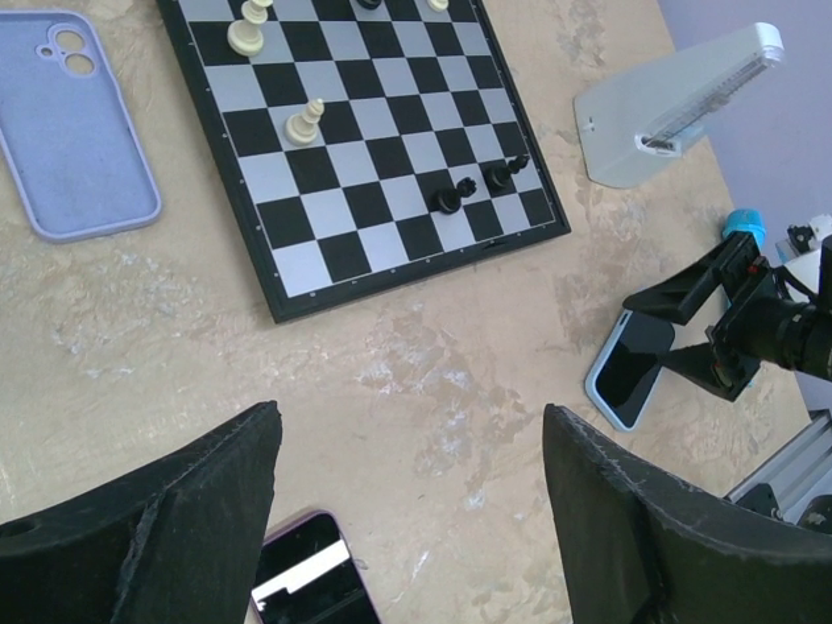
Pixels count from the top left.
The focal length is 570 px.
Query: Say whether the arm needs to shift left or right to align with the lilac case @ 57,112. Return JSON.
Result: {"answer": "left"}
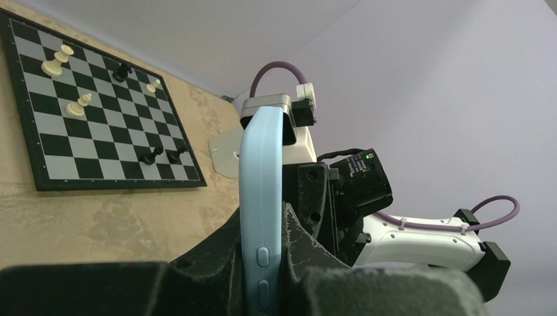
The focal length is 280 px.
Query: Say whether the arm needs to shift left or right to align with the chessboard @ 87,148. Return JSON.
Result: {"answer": "left"}
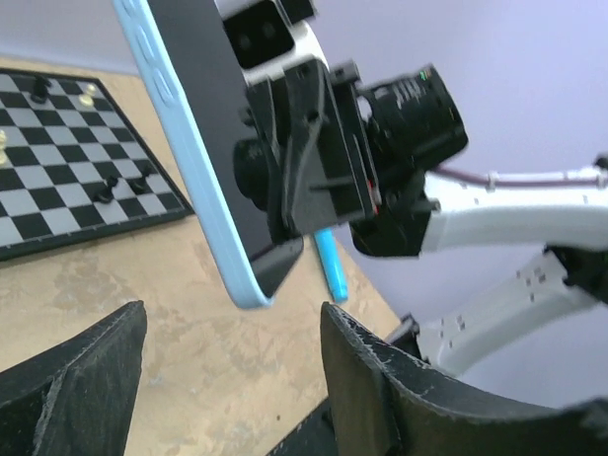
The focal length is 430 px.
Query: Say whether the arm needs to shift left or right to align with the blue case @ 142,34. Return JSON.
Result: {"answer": "left"}
